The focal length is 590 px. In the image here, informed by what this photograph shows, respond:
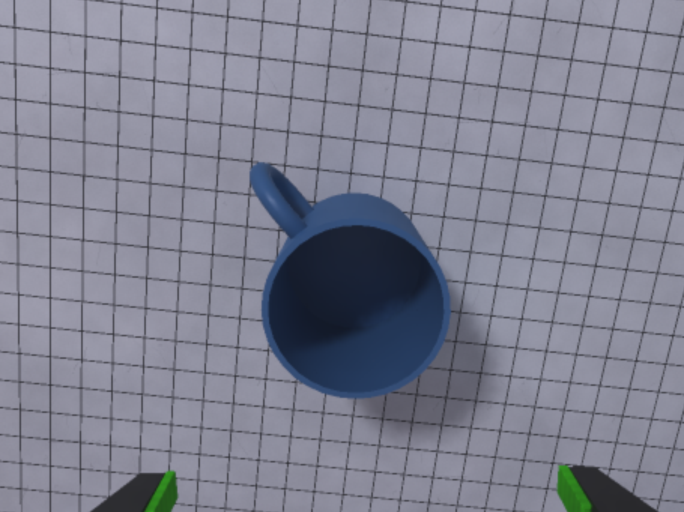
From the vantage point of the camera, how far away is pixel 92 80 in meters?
0.330

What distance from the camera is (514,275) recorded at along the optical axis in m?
0.352

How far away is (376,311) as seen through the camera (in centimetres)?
35.4

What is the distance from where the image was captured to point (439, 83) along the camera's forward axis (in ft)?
1.077

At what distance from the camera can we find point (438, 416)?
37.3 cm

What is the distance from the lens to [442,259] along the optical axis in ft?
1.150

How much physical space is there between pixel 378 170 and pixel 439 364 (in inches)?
4.93

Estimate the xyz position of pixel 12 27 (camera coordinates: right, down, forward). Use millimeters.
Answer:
(-177, -123, 325)

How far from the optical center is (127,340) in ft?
1.194

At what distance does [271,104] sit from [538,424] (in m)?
0.256

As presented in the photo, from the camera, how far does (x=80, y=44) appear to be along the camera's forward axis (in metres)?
0.326

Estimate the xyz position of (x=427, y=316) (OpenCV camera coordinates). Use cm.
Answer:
(4.4, 3.0, 29.8)

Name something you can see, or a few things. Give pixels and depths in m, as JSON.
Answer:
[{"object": "mug", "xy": [349, 292], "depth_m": 0.351}]
